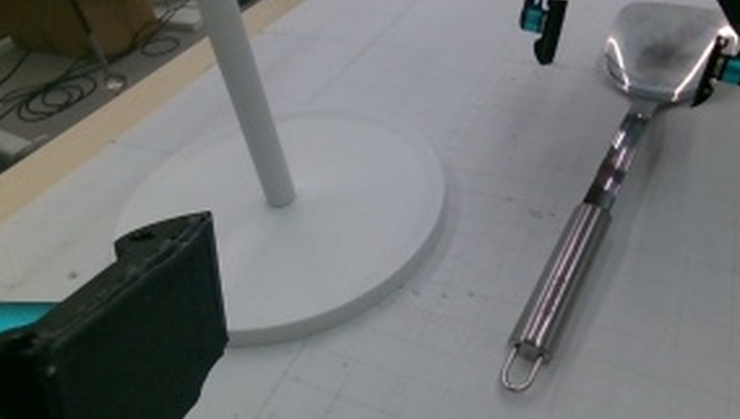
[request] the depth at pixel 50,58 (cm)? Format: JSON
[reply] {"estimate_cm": 227.6}
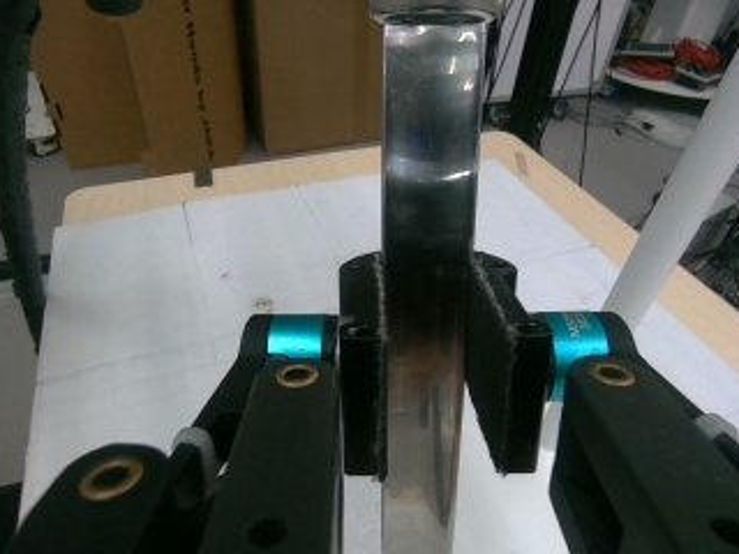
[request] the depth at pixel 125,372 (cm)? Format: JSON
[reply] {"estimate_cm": 36.4}
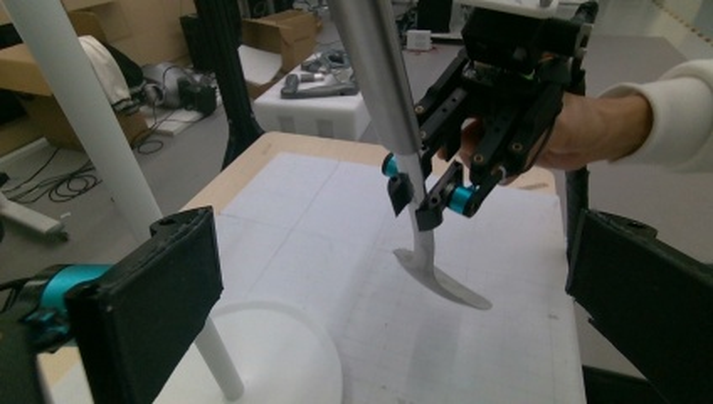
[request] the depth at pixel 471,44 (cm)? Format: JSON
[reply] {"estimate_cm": 21.3}
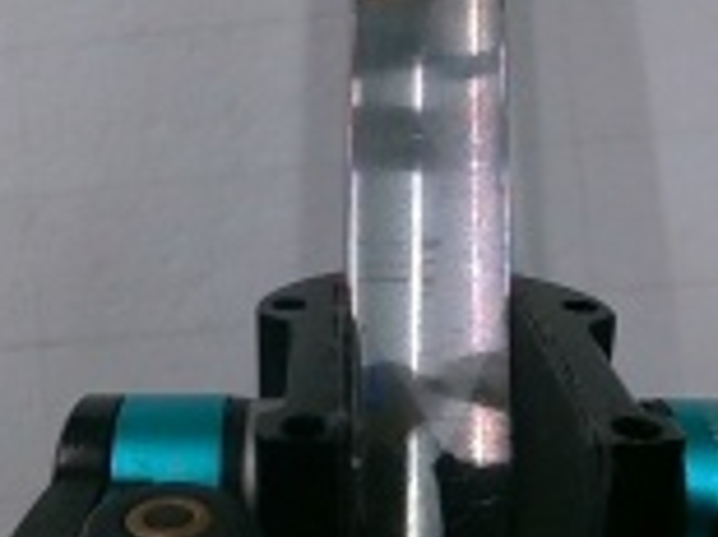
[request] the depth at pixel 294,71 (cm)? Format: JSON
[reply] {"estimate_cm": 13.1}
